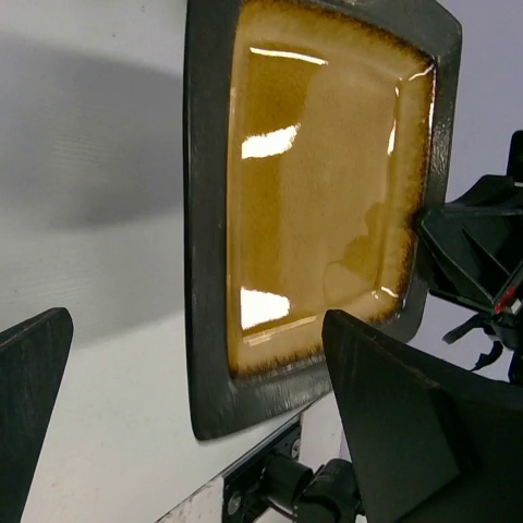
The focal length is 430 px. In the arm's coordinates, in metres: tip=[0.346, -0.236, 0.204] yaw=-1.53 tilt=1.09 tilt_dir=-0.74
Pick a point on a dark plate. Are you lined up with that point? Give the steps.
Dark plate: pixel (228, 403)
Where the gripper would land, going straight down: (192, 315)
Error right in the picture: about 0.017 m
Error up in the picture: about -0.041 m
Picture right, in the arm's axes = (cos(yaw), sin(yaw)) = (cos(-1.53), sin(-1.53)) = (0.041, -0.999)
Picture up, in the arm's axes = (-sin(yaw), cos(yaw)) = (0.999, 0.041)
Move = error right * picture right + error up * picture up = 0.017 * (0.041, -0.999) + (-0.041) * (0.999, 0.041) = (-0.040, -0.019) m
Target = tip + move = (0.346, -0.236) + (-0.040, -0.019) = (0.306, -0.255) m
Distance to move = sqrt((-0.040)^2 + (-0.019)^2) = 0.044 m
Lined up (within 0.02 m)? 0.044 >= 0.02, so no
